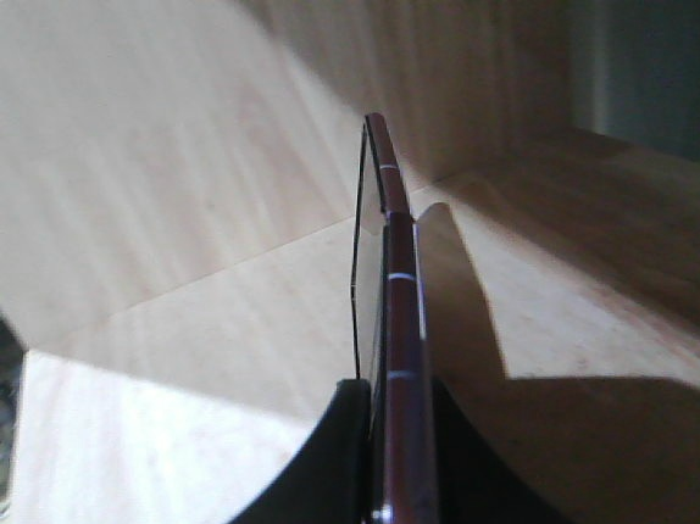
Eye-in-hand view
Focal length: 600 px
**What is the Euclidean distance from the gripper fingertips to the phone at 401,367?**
3.4 centimetres away.

